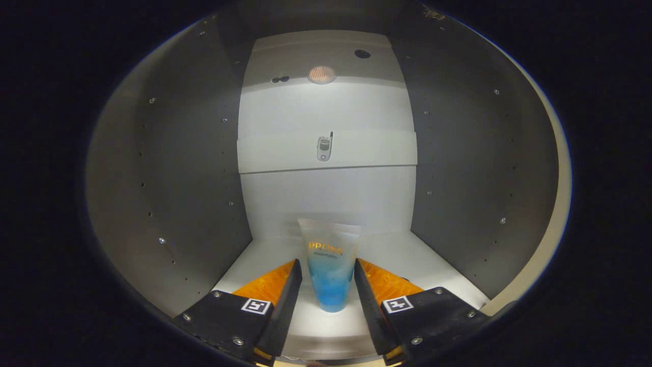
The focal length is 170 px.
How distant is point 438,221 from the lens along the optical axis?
22.2 cm

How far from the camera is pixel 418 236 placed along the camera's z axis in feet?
0.928

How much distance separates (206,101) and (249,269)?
11.86 inches

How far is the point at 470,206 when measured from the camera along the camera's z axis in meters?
0.151

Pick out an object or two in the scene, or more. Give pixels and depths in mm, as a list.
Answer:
- translucent tube (331, 270): 114 mm
- small flip phone (324, 148): 279 mm
- round lamp (322, 74): 255 mm
- white shelf (367, 150): 281 mm

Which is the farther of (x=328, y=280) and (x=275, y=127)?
(x=275, y=127)

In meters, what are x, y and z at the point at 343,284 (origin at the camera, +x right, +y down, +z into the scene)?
(0.010, 0.092, 0.121)

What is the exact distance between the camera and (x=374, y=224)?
12.11 inches

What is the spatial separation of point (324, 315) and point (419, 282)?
0.134 m

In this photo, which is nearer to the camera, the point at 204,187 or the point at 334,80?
the point at 204,187

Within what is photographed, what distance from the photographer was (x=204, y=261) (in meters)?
0.154

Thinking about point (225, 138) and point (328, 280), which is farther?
point (225, 138)

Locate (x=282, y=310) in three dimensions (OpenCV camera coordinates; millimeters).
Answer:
(-27, 78, 68)

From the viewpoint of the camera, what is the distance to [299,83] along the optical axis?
257 millimetres

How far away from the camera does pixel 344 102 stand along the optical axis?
0.267 m

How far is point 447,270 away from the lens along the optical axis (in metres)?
0.172

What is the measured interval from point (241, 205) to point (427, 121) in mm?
379

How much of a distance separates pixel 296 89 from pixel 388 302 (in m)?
0.358
